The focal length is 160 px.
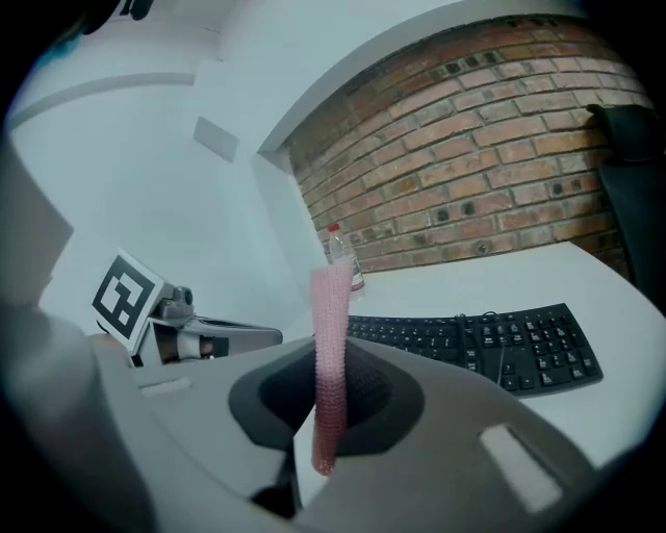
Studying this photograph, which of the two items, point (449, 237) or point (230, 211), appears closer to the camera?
point (449, 237)

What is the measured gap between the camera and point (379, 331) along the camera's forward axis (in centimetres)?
25.0

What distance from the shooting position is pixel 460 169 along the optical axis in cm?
32.7

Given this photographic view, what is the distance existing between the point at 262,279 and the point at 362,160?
0.582 metres

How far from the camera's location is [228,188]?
0.591 metres

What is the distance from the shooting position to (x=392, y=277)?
512mm

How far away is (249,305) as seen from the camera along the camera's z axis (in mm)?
583

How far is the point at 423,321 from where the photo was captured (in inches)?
8.90

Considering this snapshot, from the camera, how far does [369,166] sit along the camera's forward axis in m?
0.481

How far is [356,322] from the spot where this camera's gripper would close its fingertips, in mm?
214

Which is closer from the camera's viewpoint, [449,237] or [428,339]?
[428,339]

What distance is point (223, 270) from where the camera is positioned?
1.798 feet

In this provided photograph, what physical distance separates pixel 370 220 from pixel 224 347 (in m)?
0.543

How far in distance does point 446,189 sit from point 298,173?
2.012 feet

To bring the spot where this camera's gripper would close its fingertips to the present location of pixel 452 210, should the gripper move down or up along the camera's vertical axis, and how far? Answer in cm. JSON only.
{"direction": "up", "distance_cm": 20.2}

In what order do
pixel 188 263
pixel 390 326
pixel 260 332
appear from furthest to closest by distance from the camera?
pixel 188 263 > pixel 390 326 > pixel 260 332

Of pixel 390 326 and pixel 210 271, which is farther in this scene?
pixel 210 271

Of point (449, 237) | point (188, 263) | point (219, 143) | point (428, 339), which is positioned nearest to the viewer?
point (428, 339)

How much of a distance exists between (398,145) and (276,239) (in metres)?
0.551

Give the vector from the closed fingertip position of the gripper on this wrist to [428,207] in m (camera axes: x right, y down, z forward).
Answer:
(0.293, -0.218, 0.316)

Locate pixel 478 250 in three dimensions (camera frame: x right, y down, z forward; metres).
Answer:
(0.425, -0.034, 0.368)

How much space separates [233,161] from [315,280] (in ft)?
2.776

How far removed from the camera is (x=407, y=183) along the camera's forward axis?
433mm

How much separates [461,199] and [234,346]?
576mm

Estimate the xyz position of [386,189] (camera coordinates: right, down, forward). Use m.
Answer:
(0.174, -0.238, 0.479)

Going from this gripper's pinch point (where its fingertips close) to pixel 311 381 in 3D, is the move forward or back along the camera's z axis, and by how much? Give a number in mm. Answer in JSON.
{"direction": "back", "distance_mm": 27}

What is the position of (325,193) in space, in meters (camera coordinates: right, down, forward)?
(-0.036, -0.288, 0.626)
